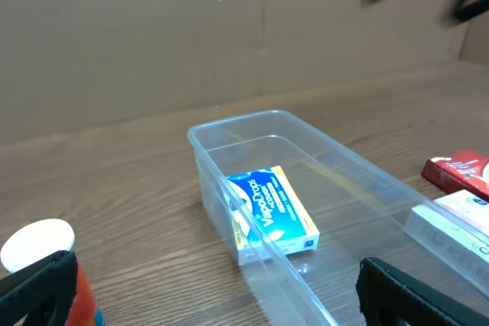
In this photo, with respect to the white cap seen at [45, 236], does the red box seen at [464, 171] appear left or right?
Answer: Right.
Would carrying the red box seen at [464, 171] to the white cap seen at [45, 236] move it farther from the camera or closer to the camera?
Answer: Closer.
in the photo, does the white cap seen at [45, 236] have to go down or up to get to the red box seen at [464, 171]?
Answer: Up.
